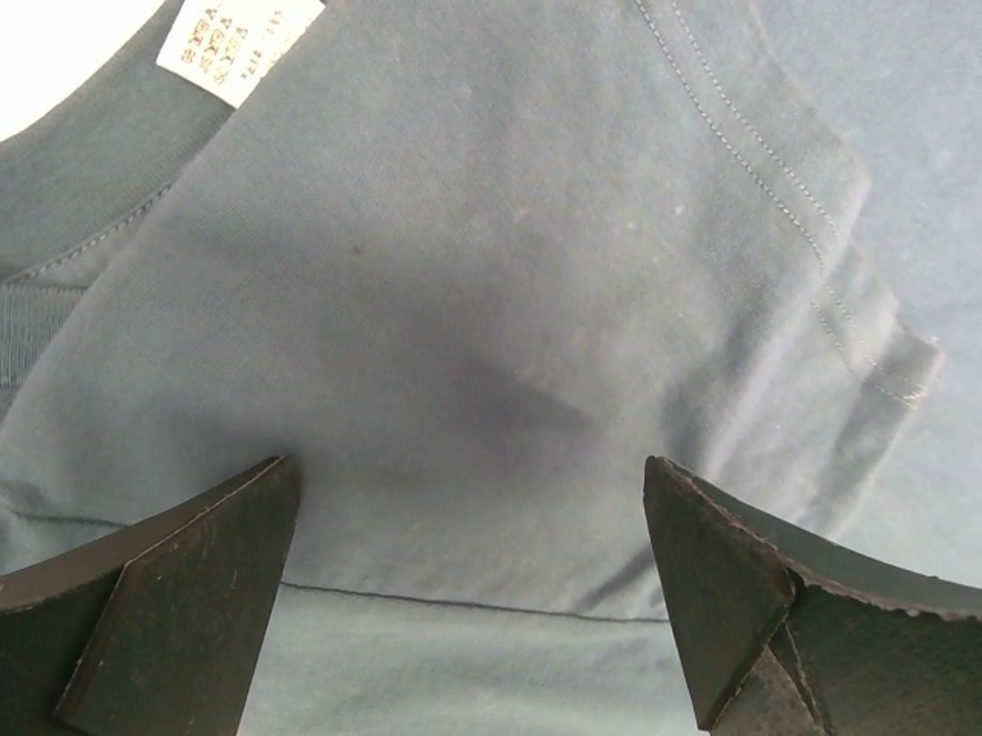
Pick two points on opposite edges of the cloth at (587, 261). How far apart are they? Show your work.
Physical span ≈ 19.4 cm
Edges: (272, 627), (768, 52)
Apparent span = √((768 - 272)² + (627 - 52)²) = 759 px
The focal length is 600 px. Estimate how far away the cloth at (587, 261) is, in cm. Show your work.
Distance from the camera = focal length · physical span / apparent span = 600 · 19.4 / 759 = 15.3 cm
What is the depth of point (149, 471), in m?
0.139
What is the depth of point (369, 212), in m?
0.131
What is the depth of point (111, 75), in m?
0.112
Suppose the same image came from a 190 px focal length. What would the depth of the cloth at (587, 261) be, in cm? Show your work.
Distance from the camera = focal length · physical span / apparent span = 190 · 19.4 / 759 = 4.9 cm
